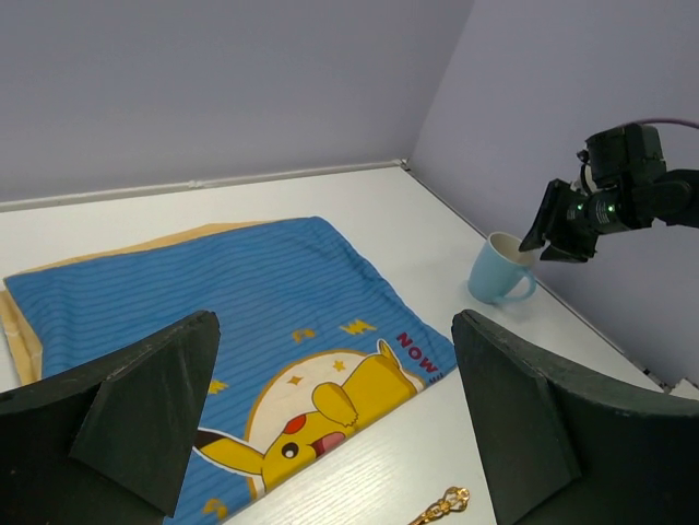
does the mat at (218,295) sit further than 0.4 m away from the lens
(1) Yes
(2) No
1
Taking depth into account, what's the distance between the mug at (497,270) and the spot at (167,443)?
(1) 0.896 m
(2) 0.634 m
2
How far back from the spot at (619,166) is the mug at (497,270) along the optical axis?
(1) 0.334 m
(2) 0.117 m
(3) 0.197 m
3
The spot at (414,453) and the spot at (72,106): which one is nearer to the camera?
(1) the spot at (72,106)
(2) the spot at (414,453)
2
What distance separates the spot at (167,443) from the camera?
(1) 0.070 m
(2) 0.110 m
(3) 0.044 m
2
